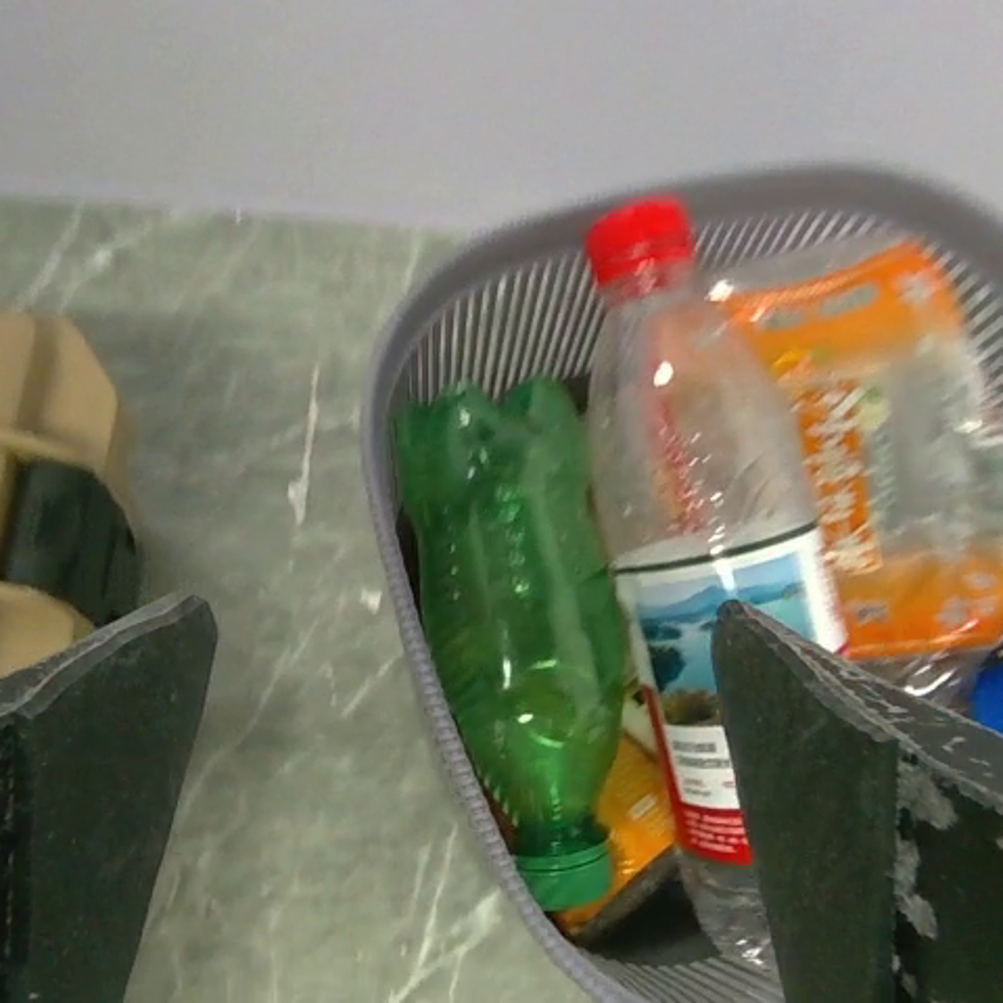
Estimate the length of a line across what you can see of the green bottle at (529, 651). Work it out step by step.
Actual size ~ 15.4 cm
Edges: (475, 389), (581, 903)
Size in the image = sqrt((581 - 475)**2 + (903 - 389)**2) = 525 px
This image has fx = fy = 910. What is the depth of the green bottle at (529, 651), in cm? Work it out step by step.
Depth = focal length * actual size / size in the image = 910 * 15.4 / 525 = 26.7 cm
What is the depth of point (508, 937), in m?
0.48
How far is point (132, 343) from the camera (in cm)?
57.4
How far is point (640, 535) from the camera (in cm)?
26.5
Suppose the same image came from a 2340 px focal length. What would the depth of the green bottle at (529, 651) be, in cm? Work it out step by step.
Depth = focal length * actual size / size in the image = 2340 * 15.4 / 525 = 68.6 cm
